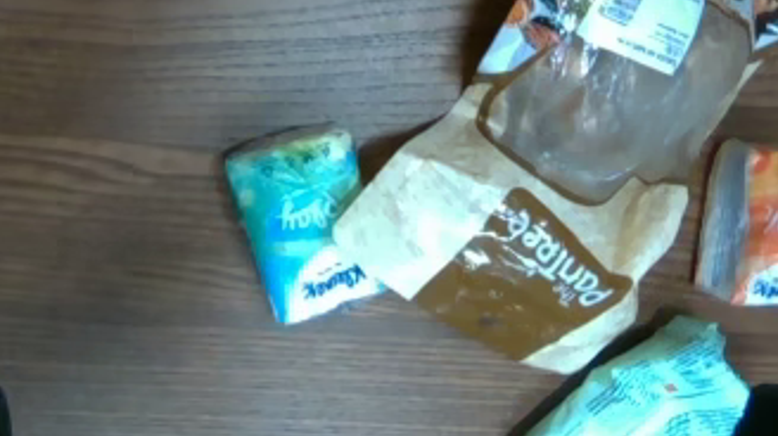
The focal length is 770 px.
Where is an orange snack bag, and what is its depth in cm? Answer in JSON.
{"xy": [769, 209], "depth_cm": 35.1}
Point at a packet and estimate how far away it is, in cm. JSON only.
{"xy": [636, 434], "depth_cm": 35.9}
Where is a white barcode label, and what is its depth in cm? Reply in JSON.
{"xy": [641, 20], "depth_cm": 29.7}
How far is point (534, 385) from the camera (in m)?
0.373
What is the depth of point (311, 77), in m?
0.339
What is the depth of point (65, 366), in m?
0.332
